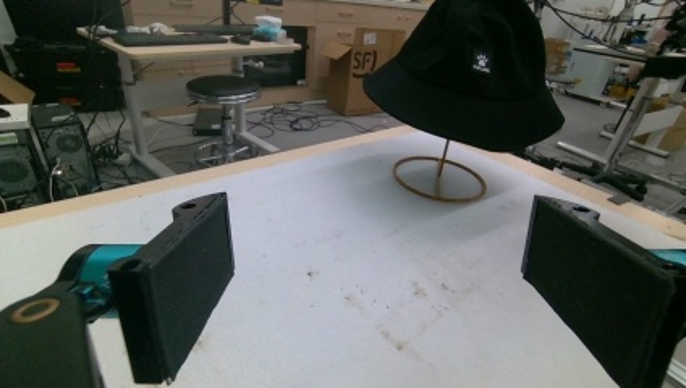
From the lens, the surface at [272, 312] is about 33.0 cm away.
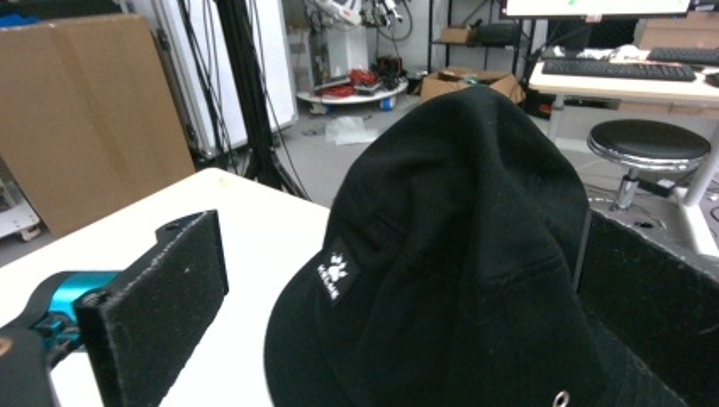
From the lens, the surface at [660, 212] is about 159.5 cm away.
